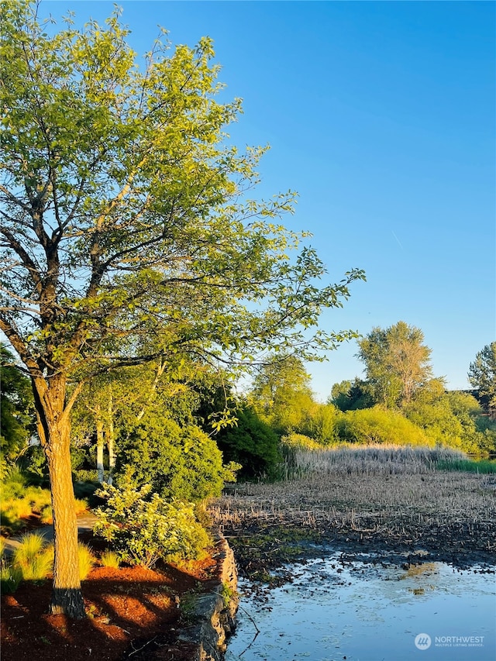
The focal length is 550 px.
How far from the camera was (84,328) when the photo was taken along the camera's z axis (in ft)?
16.8

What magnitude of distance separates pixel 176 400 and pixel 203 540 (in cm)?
535

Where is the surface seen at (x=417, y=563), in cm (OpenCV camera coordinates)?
(314, 432, 1012)

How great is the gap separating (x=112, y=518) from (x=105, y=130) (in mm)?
5105

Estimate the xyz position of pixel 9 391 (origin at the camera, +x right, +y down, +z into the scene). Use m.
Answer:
(-5.18, 1.33, 11.87)

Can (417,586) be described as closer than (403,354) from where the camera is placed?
Yes

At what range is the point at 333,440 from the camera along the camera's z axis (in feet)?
114

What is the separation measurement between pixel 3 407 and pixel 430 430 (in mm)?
40234

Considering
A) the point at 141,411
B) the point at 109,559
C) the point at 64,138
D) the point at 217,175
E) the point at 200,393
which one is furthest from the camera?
the point at 200,393

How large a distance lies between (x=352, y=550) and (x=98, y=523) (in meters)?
6.41

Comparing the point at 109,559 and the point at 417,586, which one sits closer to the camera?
the point at 109,559

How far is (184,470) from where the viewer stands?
11.1 metres

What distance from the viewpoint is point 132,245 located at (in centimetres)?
571

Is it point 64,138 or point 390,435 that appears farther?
point 390,435

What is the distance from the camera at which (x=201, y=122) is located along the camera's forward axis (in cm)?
583

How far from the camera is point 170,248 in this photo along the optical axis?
5.50m

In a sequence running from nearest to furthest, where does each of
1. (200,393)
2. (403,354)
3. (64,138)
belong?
(64,138)
(200,393)
(403,354)

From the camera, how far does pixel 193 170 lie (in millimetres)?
5652

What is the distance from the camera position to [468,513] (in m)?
14.6

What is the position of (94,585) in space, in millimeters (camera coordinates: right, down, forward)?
(-1762, 2935, 6281)

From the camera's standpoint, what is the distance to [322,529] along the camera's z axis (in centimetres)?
1318

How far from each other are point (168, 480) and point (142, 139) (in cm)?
767

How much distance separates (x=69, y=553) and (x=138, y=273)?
2771mm
